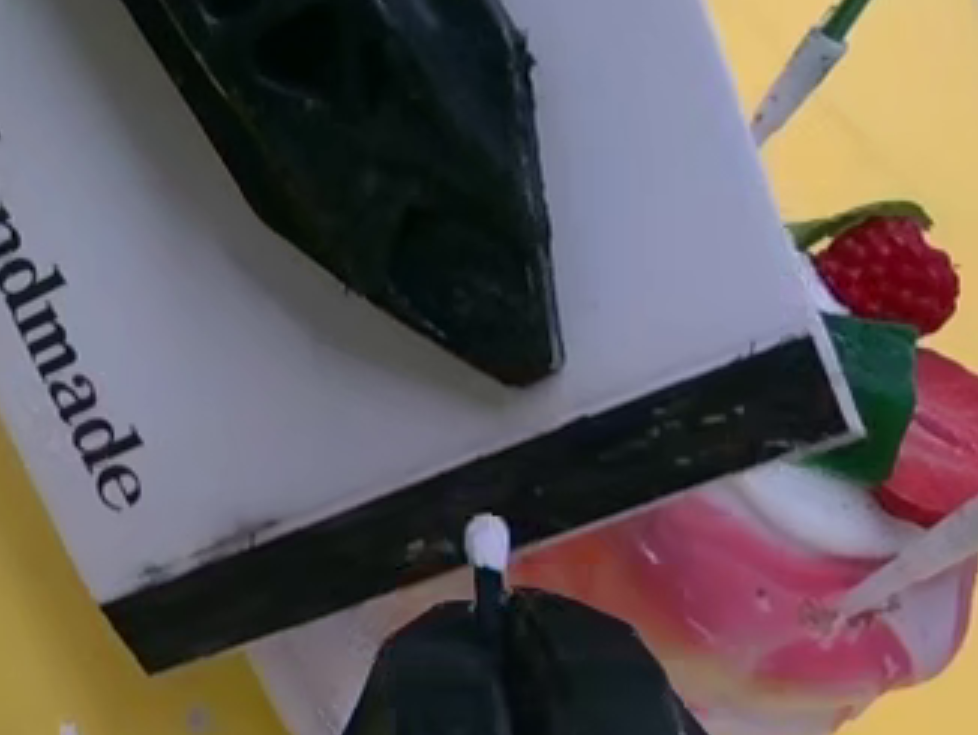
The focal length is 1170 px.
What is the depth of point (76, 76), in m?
0.119
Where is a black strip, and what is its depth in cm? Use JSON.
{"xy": [760, 409], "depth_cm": 11.7}
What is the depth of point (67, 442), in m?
0.128
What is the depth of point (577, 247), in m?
0.111
